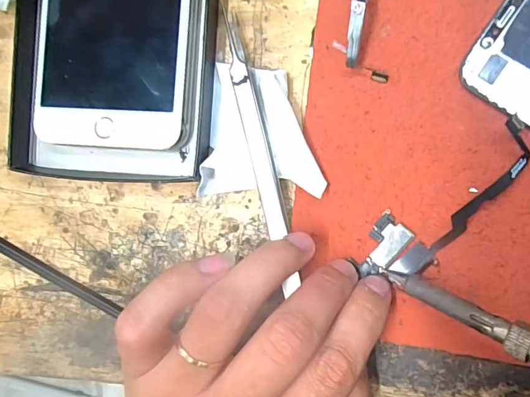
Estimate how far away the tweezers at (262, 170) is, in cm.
19.6
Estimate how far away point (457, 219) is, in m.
0.179
